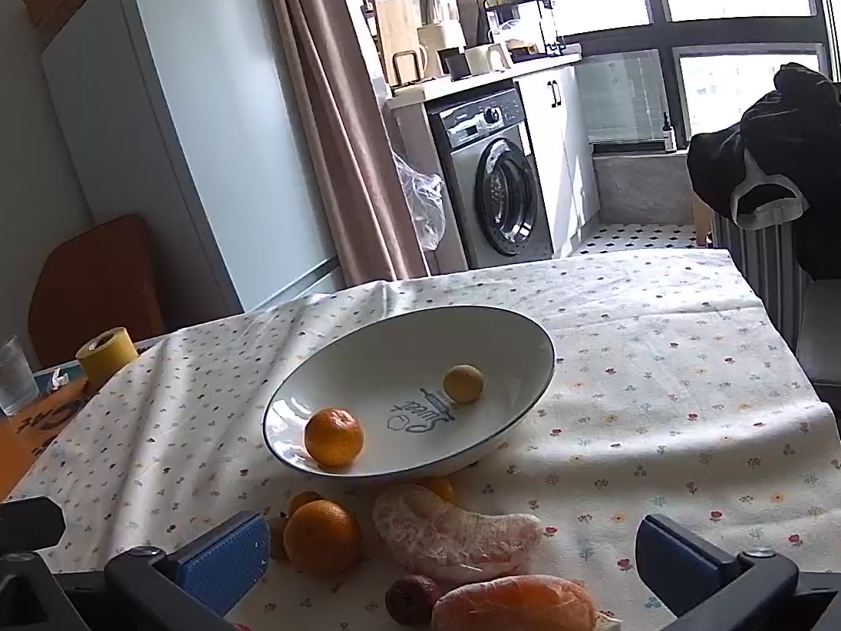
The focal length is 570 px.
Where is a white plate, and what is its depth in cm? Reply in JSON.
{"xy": [384, 373], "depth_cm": 46.3}
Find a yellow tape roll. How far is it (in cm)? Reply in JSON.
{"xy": [111, 348], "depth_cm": 64.5}
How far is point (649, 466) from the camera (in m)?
0.31
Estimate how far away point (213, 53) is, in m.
1.02
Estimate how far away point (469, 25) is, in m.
2.56
